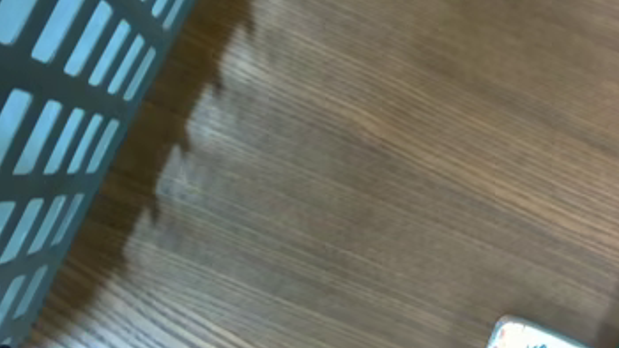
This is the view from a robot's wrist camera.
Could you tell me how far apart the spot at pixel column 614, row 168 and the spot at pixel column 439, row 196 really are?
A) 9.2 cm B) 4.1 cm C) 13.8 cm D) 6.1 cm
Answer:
A
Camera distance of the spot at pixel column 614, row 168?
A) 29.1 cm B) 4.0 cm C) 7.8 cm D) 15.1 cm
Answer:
A
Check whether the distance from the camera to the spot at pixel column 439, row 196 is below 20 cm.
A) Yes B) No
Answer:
B
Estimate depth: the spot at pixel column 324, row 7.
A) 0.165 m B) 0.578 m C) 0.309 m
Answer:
C
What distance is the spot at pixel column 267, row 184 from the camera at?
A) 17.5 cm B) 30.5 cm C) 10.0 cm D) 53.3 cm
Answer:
B
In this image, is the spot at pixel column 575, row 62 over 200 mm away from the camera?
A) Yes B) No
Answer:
A
